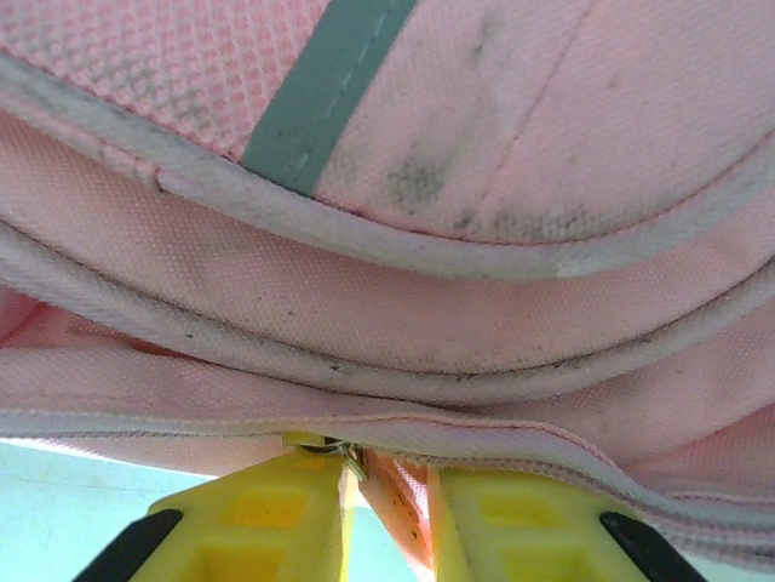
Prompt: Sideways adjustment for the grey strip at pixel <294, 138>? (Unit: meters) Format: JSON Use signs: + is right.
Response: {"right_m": -0.012}

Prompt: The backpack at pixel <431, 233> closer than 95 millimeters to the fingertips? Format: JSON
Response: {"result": true}

